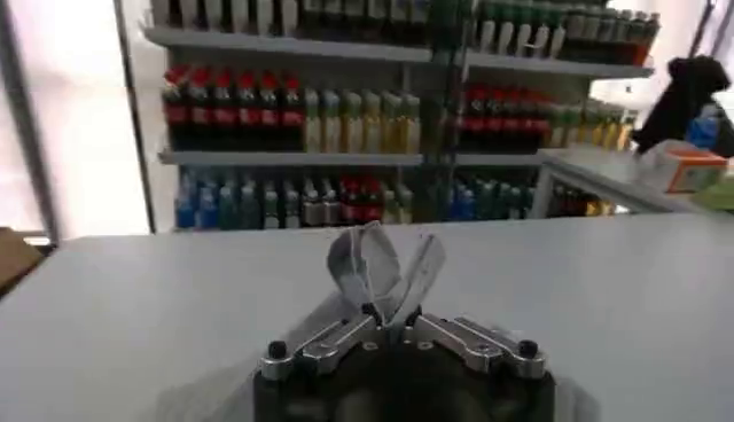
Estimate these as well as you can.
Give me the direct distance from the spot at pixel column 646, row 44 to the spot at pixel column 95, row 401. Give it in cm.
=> Best guess: 199.8 centimeters.
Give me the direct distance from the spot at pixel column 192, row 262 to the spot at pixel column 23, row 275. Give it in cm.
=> Best guess: 171.9 centimeters.
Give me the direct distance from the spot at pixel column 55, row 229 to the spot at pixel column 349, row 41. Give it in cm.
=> Best guess: 161.8 centimeters.
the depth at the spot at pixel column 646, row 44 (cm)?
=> It's roughly 151.8 centimeters from the lens.
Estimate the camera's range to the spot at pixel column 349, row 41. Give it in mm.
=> Somewhere near 1264 millimeters.
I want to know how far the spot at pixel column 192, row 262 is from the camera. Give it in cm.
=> 47.7 centimeters or so.
